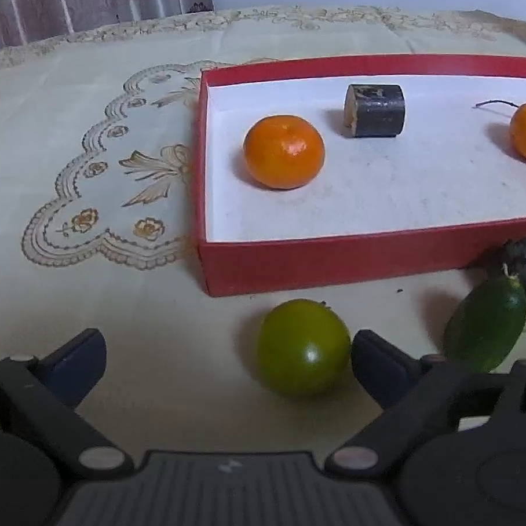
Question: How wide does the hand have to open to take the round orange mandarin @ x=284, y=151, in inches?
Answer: Roughly 1.8 in.

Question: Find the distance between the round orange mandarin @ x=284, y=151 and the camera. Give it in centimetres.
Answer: About 22.1 cm.

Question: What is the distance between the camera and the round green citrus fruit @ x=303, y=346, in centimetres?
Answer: Approximately 13.6 cm.

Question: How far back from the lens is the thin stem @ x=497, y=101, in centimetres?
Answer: About 29.2 cm.

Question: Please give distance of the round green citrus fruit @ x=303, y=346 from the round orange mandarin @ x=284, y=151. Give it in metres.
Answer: Estimated: 0.116 m.

